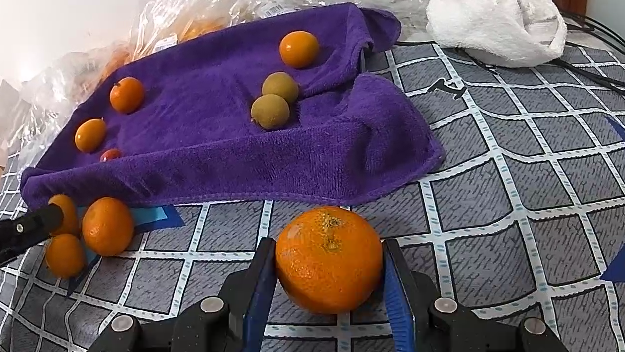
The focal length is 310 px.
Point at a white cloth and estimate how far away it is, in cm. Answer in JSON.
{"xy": [484, 8], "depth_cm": 18.6}
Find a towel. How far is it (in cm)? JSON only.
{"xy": [354, 138], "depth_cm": 14.1}
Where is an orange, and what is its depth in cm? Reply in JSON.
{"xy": [329, 255], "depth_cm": 10.0}
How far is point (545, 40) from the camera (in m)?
0.186
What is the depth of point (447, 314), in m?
0.071
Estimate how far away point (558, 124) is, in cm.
15.8
